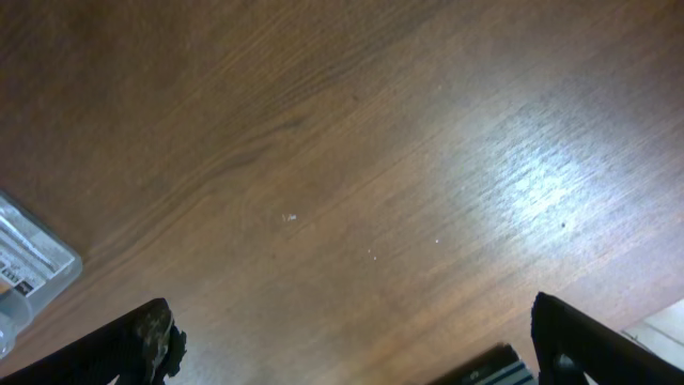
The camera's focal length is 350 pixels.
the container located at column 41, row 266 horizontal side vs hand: left
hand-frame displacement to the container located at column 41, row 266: 24.2 cm to the left; 10.0 cm down; 15.4 cm forward
